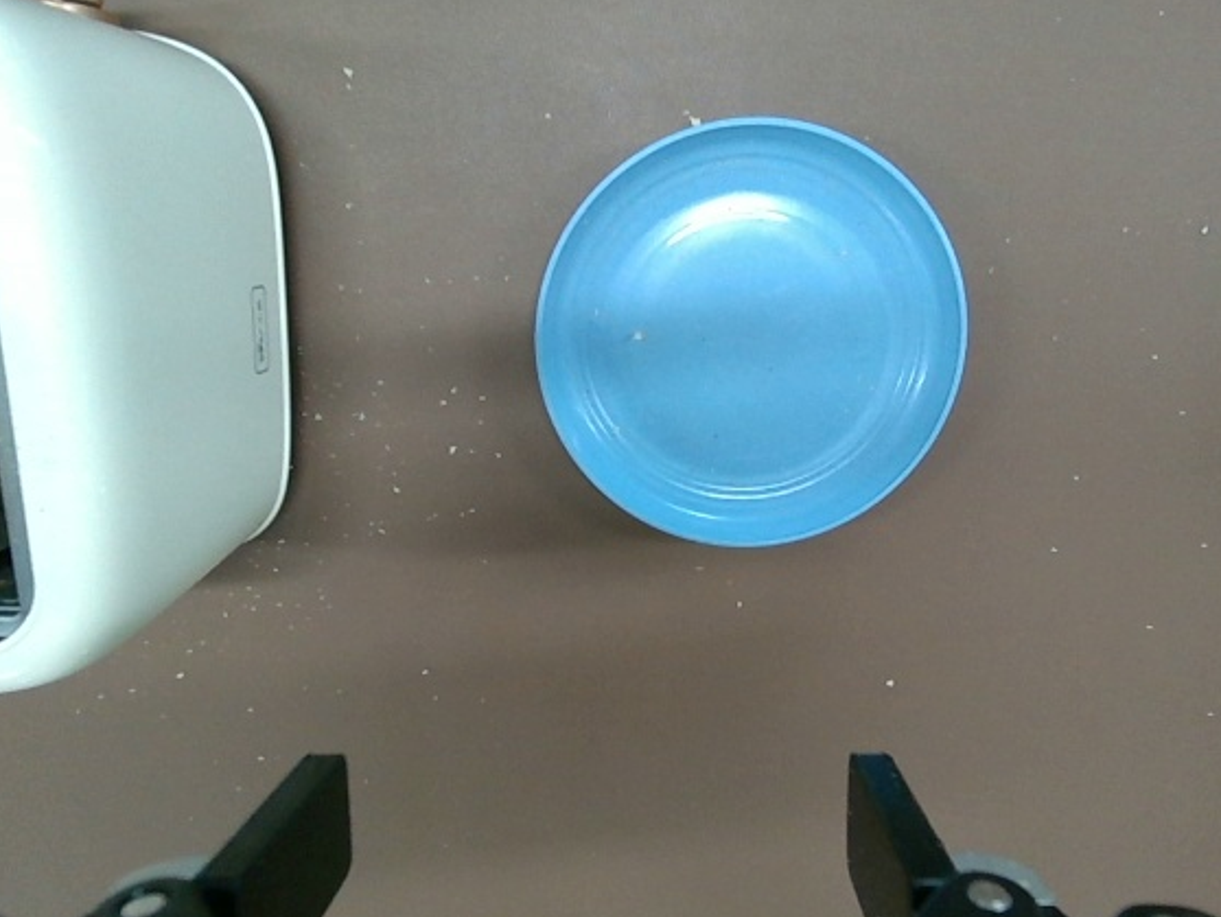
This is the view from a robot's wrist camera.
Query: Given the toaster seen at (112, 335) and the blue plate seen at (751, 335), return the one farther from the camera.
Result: The farther one is the blue plate.
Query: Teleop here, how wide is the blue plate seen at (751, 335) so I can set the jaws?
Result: It's about 0.198 m across.
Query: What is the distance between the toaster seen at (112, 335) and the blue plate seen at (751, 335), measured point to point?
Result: Best guess: 0.260 m.
